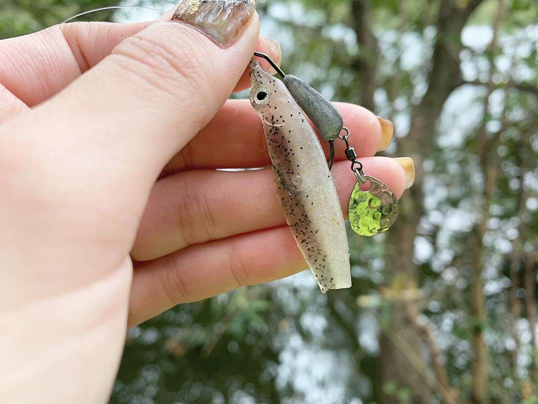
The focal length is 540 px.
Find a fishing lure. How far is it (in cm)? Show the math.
Position in the image: (314, 173)
Edges: (160, 11), (348, 286)
Size in the image = √((348 - 160)² + (286 - 11)²) = 333 px
Physical size ≈ 8.0 cm
Depth = focal length · physical size / size in the image = 540 · 8.0 / 333 = 13.0 cm
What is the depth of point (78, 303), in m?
0.096
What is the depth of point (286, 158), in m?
0.129
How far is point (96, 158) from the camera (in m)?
0.098
